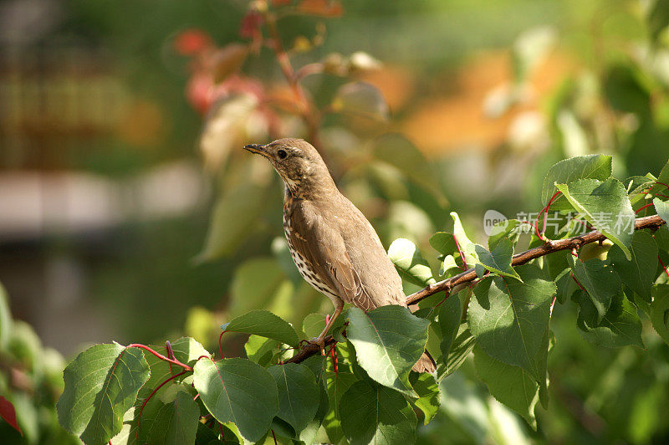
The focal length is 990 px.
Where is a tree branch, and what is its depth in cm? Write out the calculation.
Position in the image: (514, 262)
Edge pixels: (287, 362), (655, 215)
Size in the image = sqrt((655 - 287)^2 + (362 - 215)^2) = 396 px
Actual size ≈ 26.4 cm
Depth = focal length * actual size / size in the image = 990 * 26.4 / 396 = 66.0 cm
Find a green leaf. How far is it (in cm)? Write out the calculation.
Position in the image: (513, 318)
Edge pixels: (513, 364), (518, 268)
Size in the image = sqrt((518 - 513)^2 + (364 - 268)^2) = 96 px
Actual size ≈ 6.0 cm
Depth = focal length * actual size / size in the image = 990 * 6.0 / 96 = 61.9 cm
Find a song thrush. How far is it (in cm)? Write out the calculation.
Position in the image: (331, 237)
Edge pixels: (274, 141), (416, 370)
Size in the image = sqrt((416 - 274)^2 + (370 - 141)^2) = 269 px
Actual size ≈ 21.9 cm
Depth = focal length * actual size / size in the image = 990 * 21.9 / 269 = 80.6 cm
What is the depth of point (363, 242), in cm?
78.1
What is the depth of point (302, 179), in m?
0.86
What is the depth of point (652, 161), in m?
1.02
